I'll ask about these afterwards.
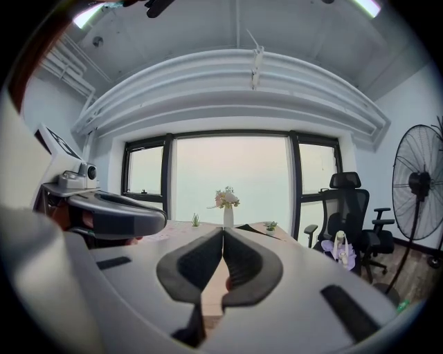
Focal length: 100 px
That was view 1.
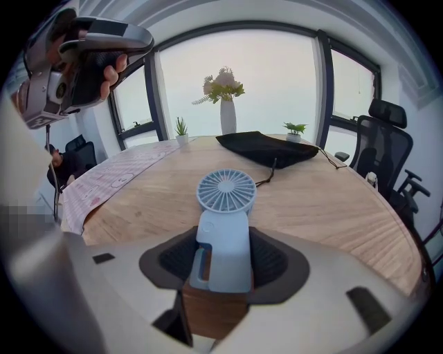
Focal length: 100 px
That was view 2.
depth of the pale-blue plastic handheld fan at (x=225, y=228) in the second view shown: 0.09 m
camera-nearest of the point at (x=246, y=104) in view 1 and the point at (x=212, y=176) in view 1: the point at (x=246, y=104) in view 1
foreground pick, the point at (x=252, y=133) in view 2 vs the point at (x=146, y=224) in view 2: the point at (x=146, y=224) in view 2
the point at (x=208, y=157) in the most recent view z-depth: 0.32 m
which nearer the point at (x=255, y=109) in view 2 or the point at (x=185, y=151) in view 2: the point at (x=185, y=151) in view 2
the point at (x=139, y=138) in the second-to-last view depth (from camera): 1.37 m
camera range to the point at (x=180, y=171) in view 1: 1.39 m
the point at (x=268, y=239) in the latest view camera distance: 0.06 m
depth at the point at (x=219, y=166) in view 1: 1.36 m
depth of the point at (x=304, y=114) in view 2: 0.78 m
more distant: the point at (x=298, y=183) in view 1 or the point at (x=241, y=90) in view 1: the point at (x=298, y=183) in view 1
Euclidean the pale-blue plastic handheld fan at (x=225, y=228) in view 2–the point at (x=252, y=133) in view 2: 0.51 m
